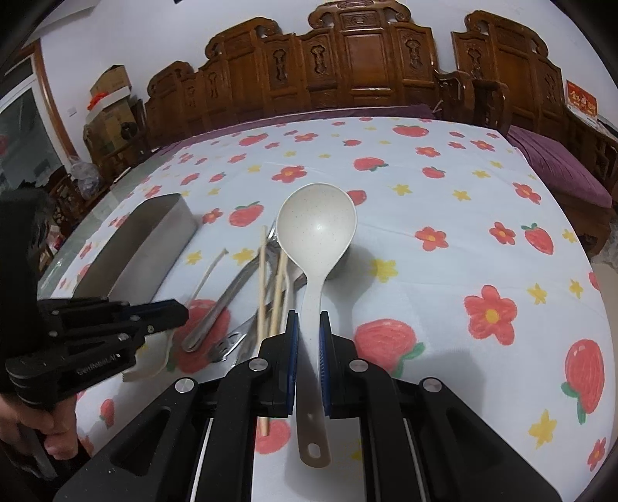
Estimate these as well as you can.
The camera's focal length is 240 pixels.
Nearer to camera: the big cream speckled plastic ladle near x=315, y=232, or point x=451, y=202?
The big cream speckled plastic ladle near x=315, y=232 is in front.
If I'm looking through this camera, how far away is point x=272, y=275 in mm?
I'd say 226 millimeters.
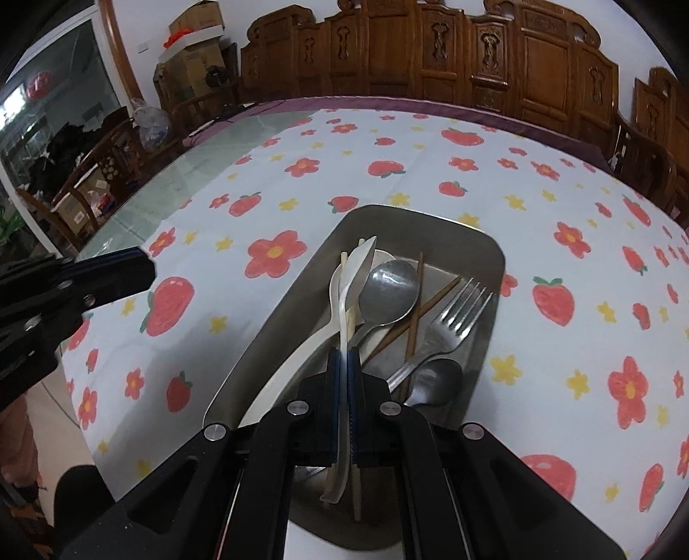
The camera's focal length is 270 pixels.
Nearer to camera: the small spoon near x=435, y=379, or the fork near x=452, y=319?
The small spoon is in front.
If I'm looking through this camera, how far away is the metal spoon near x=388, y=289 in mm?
I'd say 180 millimeters.
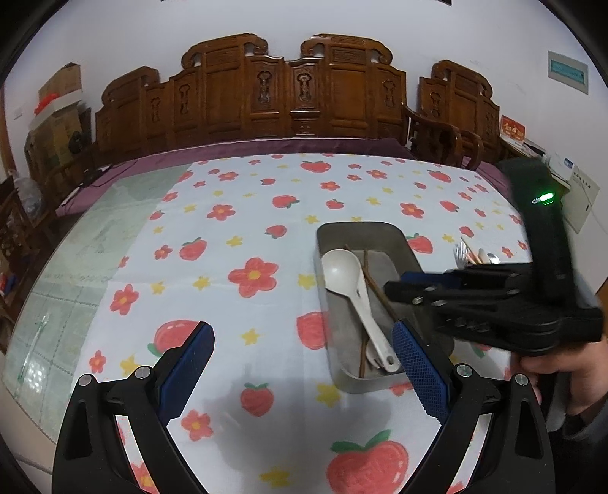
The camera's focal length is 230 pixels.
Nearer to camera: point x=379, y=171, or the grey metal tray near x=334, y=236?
The grey metal tray near x=334, y=236 is in front.
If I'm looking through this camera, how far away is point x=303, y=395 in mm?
I'd say 205 millimeters.
